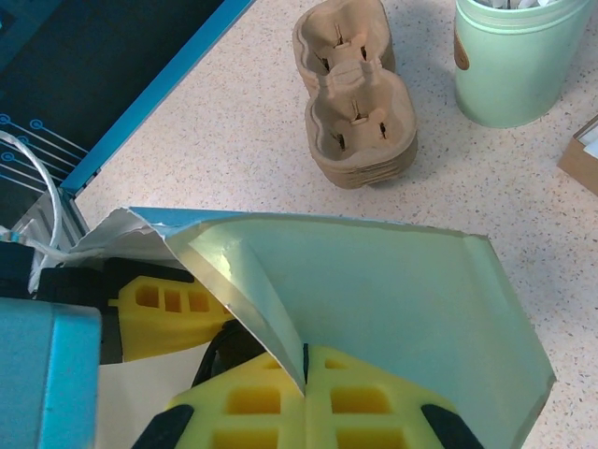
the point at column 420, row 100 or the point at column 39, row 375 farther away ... the point at column 420, row 100
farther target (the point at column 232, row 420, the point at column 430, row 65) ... the point at column 430, row 65
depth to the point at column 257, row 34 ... 590 millimeters
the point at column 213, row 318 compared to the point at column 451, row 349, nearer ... the point at column 451, row 349
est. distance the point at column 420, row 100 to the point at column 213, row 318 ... 388 millimeters
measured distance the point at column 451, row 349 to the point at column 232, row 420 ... 100 millimeters
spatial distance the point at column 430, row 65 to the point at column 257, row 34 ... 292 millimeters
